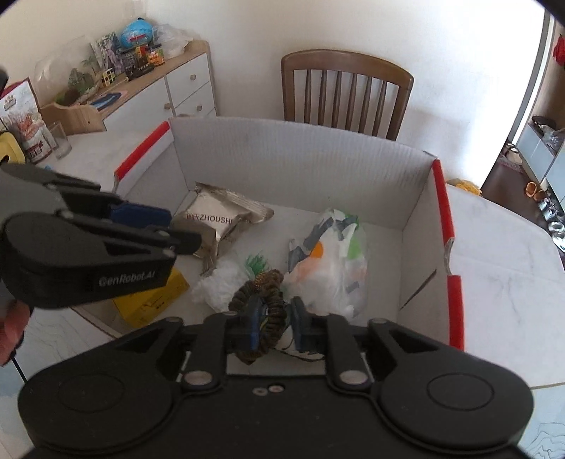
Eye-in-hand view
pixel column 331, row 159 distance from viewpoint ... 24 cm
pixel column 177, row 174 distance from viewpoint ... 29 cm
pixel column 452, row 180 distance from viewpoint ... 102 cm
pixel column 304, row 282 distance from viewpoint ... 18 cm
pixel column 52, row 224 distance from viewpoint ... 8 cm
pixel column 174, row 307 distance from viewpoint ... 24 cm
